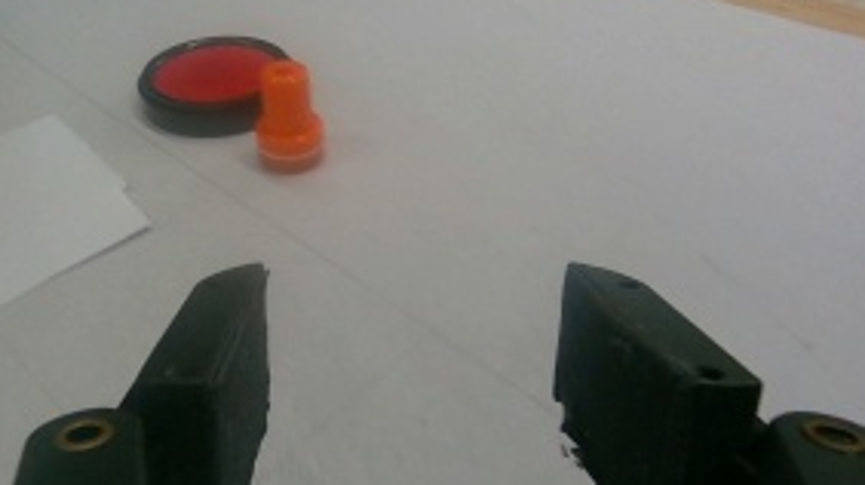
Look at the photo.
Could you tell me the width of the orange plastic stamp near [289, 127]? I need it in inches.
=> 0.8
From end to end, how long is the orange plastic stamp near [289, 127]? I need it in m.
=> 0.040
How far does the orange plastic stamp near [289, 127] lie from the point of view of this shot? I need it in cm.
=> 25.3
